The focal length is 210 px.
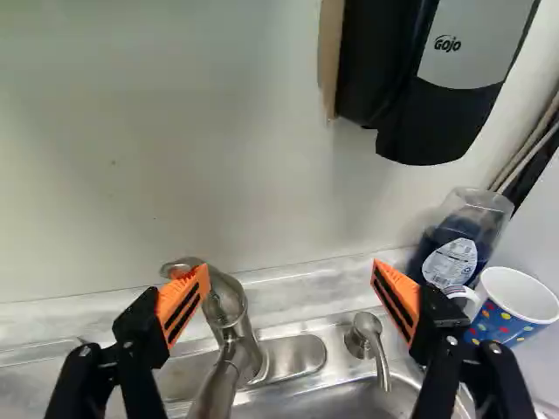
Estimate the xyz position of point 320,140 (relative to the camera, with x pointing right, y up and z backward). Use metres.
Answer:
(0.040, 0.095, -0.254)

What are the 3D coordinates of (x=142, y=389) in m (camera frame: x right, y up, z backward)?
(-0.060, -0.071, -0.084)

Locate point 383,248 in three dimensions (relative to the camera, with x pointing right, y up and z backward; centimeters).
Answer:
(18.2, -5.8, -39.8)

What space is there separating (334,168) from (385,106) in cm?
11.6

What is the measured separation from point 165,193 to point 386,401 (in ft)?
1.456

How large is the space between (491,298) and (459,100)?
0.850ft

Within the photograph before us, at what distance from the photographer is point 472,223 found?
0.927 feet

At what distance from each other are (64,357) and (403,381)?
0.548 metres

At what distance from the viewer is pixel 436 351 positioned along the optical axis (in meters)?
0.099

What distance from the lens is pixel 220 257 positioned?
33.3 cm

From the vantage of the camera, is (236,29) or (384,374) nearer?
(236,29)

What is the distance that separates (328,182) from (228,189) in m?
0.136

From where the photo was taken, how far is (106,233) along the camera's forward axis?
0.883 ft

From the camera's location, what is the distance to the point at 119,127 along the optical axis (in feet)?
0.675

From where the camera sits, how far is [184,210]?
0.274 meters

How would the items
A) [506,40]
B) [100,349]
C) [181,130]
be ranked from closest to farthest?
[100,349], [506,40], [181,130]

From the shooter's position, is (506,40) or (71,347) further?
(71,347)

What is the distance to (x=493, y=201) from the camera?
0.915 feet

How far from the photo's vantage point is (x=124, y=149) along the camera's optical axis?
218 millimetres

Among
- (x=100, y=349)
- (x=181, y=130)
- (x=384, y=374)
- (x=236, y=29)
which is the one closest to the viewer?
(x=100, y=349)

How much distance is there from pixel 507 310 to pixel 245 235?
0.352 m

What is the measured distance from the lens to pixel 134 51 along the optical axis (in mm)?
176

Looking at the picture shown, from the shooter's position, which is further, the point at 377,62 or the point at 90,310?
the point at 90,310
